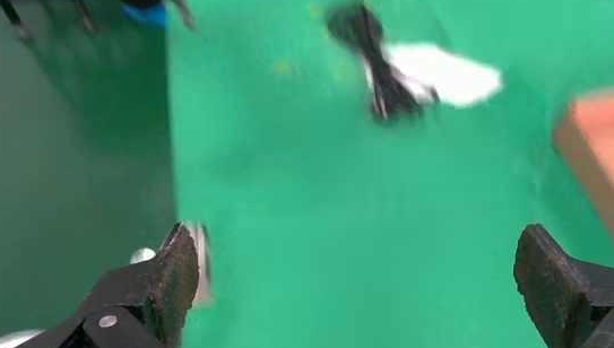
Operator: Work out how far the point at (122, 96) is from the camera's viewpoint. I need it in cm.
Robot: 159.0 centimetres
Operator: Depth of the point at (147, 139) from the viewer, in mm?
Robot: 1487 millimetres
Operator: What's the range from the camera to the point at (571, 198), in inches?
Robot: 18.3 inches
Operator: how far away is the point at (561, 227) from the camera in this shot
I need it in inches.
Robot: 17.6 inches
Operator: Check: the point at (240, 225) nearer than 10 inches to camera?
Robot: no
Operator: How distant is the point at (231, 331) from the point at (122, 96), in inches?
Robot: 52.8 inches
